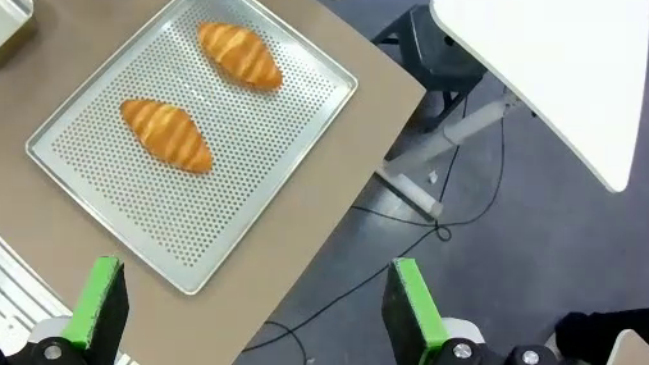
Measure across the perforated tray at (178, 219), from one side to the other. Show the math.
Actual size ~ 30.9 cm
Edges: (112, 56), (276, 191)
Size in pixels = sqrt((276 - 112)**2 + (191 - 56)**2) = 212 px
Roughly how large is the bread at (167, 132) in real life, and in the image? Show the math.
Actual size ~ 11.8 cm
Edges: (144, 100), (196, 172)
Size in pixels = sqrt((196 - 144)**2 + (172 - 100)**2) = 89 px
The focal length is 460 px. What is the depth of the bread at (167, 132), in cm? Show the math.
Distance from the camera = focal length * actual size / size in pixels = 460 * 11.8 / 89 = 61.0 cm
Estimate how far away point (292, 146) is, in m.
0.663
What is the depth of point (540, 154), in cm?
180.3
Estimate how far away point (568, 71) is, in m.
0.837
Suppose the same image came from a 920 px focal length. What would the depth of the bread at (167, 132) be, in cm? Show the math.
Distance from the camera = focal length * actual size / size in pixels = 920 * 11.8 / 89 = 122.0 cm
